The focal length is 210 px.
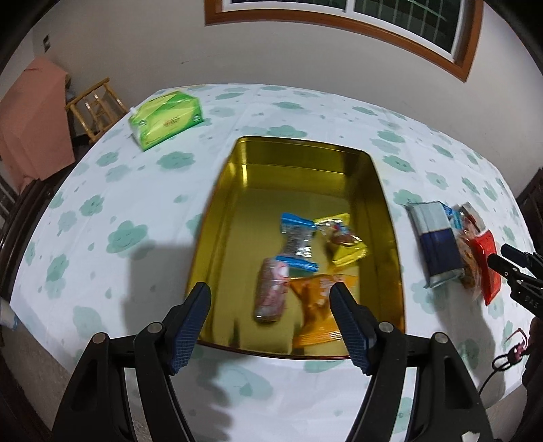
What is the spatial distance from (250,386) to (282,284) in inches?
3.80

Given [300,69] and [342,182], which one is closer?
[342,182]

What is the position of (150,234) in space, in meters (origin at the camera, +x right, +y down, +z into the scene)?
(-0.144, 0.003, 0.222)

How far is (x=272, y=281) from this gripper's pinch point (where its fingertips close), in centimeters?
3.4

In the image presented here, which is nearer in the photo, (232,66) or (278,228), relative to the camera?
(278,228)

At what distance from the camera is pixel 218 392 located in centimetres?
13.9

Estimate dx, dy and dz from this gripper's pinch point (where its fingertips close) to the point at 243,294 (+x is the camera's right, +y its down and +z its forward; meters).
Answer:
(-0.025, 0.025, 0.061)

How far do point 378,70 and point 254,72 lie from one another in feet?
2.279

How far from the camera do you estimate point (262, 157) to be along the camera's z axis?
26.5 cm

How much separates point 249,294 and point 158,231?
0.433ft

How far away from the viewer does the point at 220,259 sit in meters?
0.208

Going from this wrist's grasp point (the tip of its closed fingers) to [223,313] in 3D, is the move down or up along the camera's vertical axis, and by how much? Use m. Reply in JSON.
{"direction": "down", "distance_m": 0.041}

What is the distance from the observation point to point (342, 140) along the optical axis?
33.2 centimetres

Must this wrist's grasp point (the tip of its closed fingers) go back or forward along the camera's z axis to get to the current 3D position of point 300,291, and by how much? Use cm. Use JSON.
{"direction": "forward", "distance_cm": 5.0}

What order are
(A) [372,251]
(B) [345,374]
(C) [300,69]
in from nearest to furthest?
(B) [345,374] < (A) [372,251] < (C) [300,69]

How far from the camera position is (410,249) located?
22.0cm

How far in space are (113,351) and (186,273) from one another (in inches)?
5.68

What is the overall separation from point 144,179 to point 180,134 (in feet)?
0.390

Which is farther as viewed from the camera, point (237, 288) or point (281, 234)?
point (281, 234)

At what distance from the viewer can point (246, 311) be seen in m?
0.183

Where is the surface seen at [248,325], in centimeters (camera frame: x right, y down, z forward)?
(-2.0, 8.5, 17.6)

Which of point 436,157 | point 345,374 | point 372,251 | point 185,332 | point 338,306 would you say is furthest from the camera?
point 436,157

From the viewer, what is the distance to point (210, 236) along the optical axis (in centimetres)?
18.9

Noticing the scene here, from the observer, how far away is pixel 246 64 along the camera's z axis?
2.920ft

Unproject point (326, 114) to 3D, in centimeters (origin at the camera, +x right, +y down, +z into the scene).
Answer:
(11.9, -24.6, 38.4)

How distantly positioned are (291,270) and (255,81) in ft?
3.895

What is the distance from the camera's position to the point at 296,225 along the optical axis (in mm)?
216
